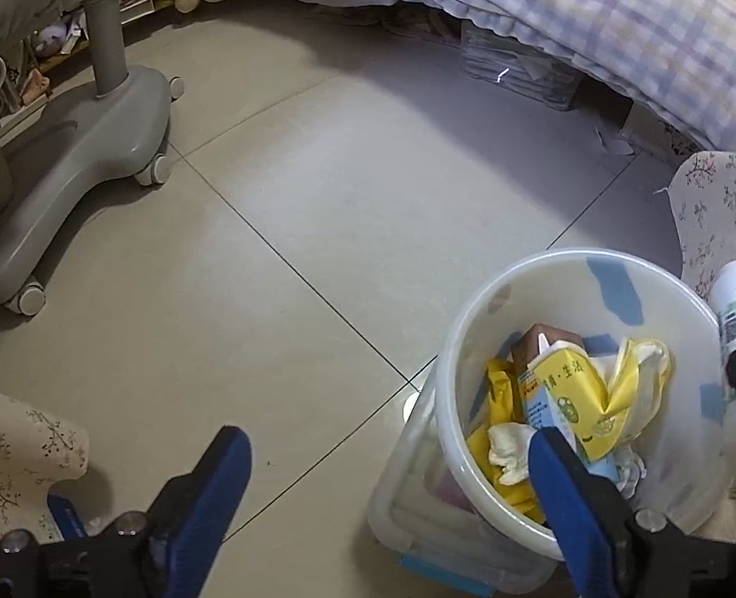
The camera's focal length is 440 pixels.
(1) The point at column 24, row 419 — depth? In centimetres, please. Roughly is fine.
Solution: The depth is 29 cm.
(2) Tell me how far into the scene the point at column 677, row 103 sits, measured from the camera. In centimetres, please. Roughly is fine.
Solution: Its depth is about 42 cm.
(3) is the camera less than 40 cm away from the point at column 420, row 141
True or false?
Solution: False
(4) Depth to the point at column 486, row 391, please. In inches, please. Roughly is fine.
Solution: 12 in.
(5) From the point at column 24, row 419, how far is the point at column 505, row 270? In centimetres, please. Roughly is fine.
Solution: Looks like 41 cm.
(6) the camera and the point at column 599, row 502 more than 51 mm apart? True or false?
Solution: True
